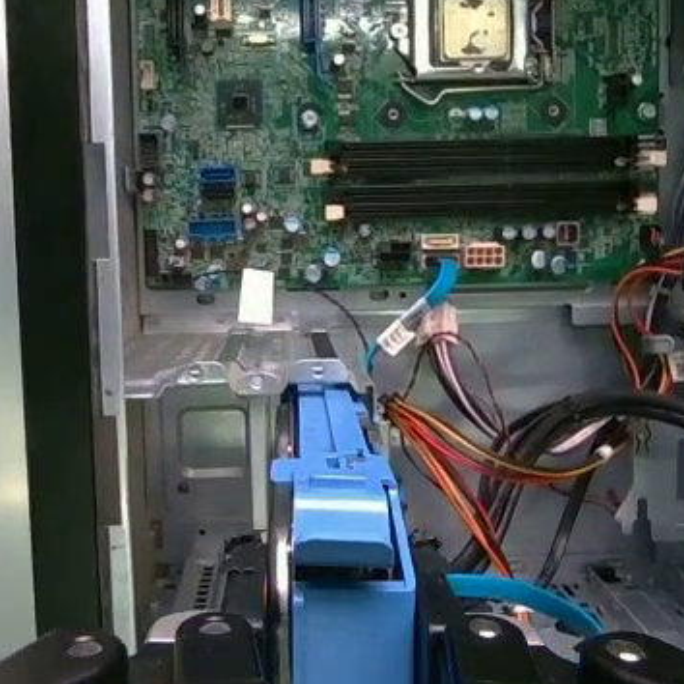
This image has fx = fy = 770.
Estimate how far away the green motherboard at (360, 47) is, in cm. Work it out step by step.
Real span ≈ 24.5 cm
Edge pixels: (137, 49), (659, 46)
Span in pixels = sqrt((659 - 137)^2 + (49 - 46)^2) = 522 px
Depth = focal length * real span / span in pixels = 770 * 24.5 / 522 = 36.1 cm
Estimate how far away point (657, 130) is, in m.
0.360
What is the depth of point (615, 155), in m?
0.353
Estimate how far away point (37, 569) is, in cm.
21.3
